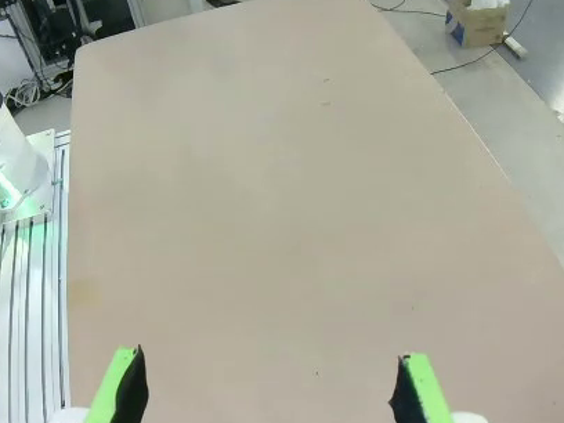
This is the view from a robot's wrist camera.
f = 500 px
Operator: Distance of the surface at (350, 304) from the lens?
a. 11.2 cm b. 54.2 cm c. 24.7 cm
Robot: b
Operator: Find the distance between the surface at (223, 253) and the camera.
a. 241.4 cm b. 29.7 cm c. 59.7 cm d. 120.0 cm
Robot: c
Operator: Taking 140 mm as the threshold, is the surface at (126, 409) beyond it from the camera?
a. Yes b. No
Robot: b
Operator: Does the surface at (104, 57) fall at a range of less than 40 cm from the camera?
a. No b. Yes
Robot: a
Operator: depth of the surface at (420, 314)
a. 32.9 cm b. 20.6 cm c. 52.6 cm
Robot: c
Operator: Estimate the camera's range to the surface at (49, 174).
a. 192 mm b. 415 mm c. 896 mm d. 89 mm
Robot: c
